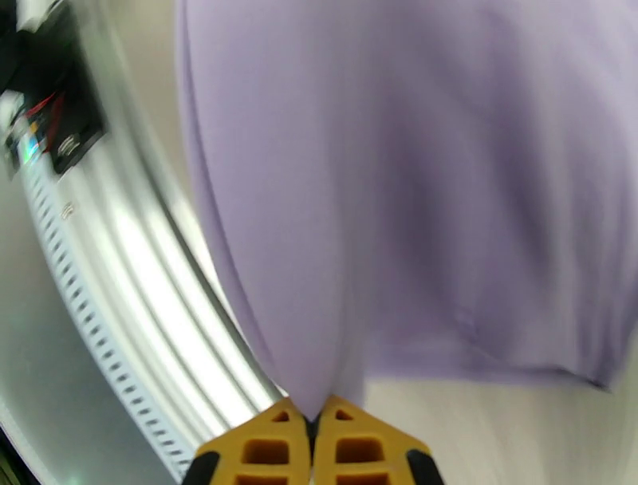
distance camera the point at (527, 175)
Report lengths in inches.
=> 6.3 inches
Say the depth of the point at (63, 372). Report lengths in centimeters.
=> 22.9 centimeters
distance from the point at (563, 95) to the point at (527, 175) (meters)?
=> 0.062 meters
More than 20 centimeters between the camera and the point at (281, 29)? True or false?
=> False
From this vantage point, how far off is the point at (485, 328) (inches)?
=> 6.8 inches
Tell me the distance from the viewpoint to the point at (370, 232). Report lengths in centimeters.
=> 17.4 centimeters
